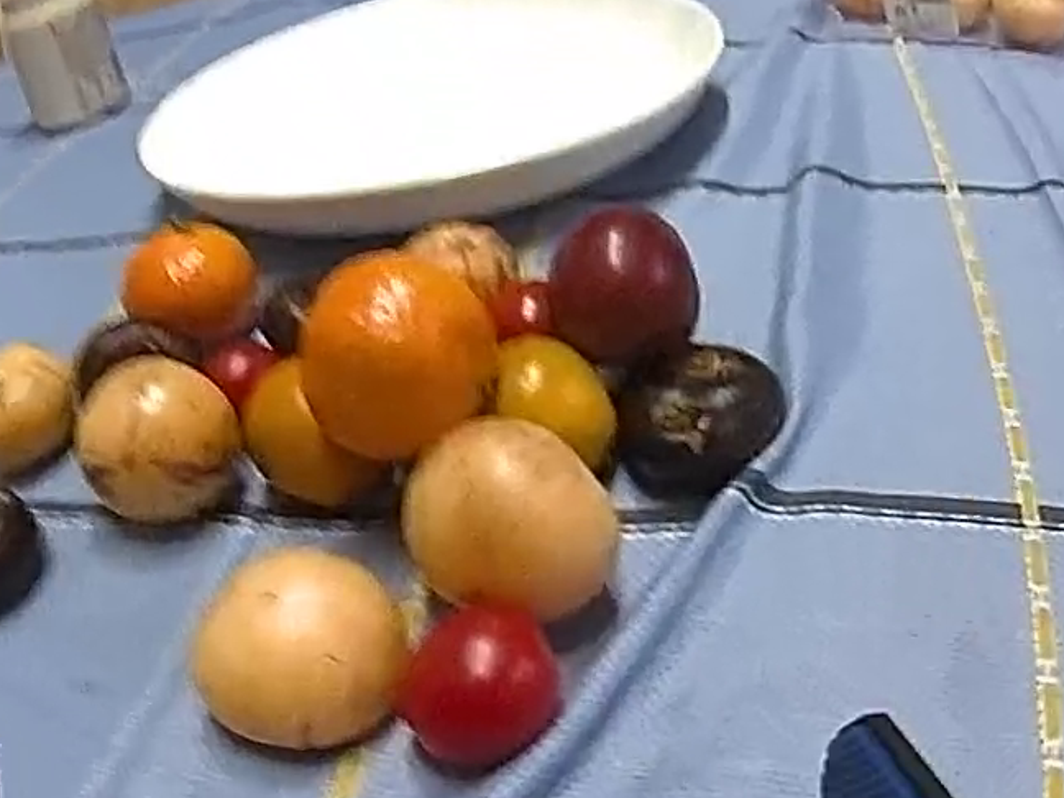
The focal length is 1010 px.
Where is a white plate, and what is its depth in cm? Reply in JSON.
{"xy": [490, 94], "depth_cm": 45.5}
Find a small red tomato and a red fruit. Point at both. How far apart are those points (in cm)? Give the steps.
Small red tomato: at (481, 687), depth: about 18.9 cm
Red fruit: at (628, 294), depth: about 23.9 cm
Gap across the image: about 9.2 cm
Depth gap = 23.9 - 18.9 = 5.0 cm
Total distance = sqrt(gap across the image^2 + depth gap^2) = sqrt(9.2^2 + 5.0^2) = 10.5 cm
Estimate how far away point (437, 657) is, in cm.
19.5
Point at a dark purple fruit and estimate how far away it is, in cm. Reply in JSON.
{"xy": [700, 412], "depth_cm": 23.6}
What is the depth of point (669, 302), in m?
0.241
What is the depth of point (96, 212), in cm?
46.6
